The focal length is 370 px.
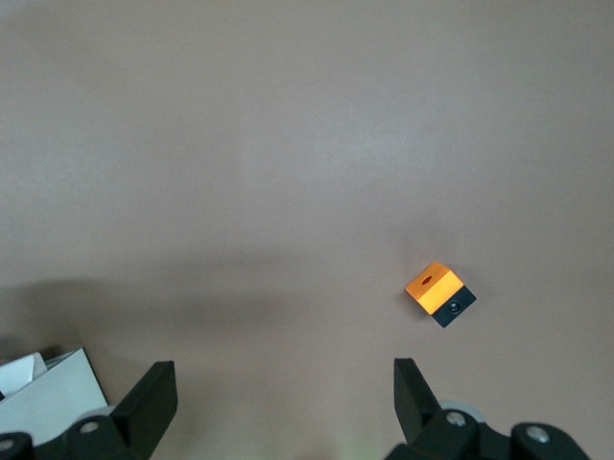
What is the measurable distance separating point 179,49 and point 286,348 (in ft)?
1.771

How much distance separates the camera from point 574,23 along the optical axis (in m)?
0.599

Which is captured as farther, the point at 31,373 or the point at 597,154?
the point at 597,154

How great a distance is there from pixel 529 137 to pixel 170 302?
0.679m

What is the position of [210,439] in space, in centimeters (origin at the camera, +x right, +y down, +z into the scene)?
(-18.4, 38.7, 68.4)

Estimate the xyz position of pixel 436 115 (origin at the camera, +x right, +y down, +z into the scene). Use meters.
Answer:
(0.211, -0.194, 0.617)

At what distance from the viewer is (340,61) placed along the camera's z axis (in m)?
0.606

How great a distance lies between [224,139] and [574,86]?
590mm

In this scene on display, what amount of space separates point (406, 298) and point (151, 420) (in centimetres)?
57.6

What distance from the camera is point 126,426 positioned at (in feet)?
0.371

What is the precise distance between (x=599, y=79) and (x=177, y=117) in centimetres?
70.3

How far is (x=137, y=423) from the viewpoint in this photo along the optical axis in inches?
4.62

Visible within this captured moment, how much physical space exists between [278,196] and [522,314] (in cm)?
48.1

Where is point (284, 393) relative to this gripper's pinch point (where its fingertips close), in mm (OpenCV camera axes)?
(-35, 236, 511)

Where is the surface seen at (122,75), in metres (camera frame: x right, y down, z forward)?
(-0.310, -0.259, 0.609)

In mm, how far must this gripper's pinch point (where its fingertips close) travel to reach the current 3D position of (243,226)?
491

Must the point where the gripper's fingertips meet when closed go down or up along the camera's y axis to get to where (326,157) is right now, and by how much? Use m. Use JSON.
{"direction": "up", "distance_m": 0.184}

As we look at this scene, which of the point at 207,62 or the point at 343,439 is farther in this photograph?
the point at 343,439

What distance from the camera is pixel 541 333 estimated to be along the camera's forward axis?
2.173ft

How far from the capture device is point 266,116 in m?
0.617

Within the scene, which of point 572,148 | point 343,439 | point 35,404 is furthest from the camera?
point 343,439

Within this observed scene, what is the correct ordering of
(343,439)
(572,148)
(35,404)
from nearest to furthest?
(35,404) < (572,148) < (343,439)

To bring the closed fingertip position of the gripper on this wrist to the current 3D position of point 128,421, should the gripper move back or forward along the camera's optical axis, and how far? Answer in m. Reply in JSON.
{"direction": "back", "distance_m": 0.050}

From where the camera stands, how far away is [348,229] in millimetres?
640

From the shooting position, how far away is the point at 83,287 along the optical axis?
2.127 ft

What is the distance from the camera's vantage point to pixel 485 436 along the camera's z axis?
4.00 inches

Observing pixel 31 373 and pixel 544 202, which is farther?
pixel 544 202
